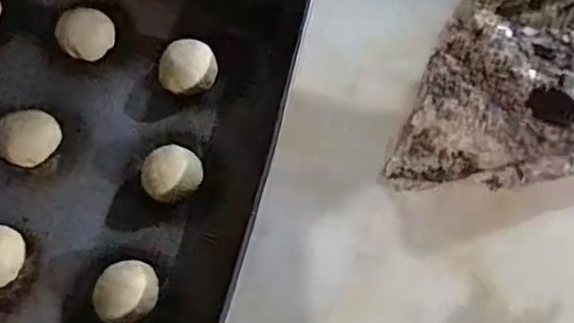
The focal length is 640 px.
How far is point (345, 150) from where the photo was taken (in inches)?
22.27

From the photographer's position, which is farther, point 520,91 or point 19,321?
point 520,91

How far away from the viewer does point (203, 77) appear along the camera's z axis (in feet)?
1.900

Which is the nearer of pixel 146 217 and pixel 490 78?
pixel 146 217

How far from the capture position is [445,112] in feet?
1.953

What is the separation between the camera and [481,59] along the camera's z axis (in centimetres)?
61.7

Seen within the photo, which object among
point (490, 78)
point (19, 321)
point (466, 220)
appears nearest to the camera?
point (19, 321)

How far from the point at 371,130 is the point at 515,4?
0.206m

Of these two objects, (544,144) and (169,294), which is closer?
(169,294)

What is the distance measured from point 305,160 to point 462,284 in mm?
167

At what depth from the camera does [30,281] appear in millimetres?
510

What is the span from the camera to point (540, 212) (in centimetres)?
56.1

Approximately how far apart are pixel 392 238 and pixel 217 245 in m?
0.147

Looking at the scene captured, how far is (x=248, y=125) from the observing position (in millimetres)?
577

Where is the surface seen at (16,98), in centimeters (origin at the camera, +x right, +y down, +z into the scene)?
(-24.7, -5.7, 57.7)

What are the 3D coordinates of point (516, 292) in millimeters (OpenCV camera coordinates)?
(189, 108, 527)

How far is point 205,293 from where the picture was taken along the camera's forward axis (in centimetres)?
51.5

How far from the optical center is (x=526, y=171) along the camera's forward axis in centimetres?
52.6

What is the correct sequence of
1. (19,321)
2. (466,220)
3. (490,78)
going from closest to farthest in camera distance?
(19,321) → (466,220) → (490,78)

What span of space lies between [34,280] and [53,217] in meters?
0.055

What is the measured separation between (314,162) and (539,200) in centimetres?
20.0

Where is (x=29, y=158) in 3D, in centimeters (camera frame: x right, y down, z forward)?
(-21.8, -0.3, 53.8)

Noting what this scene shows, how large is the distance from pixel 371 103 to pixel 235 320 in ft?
0.766
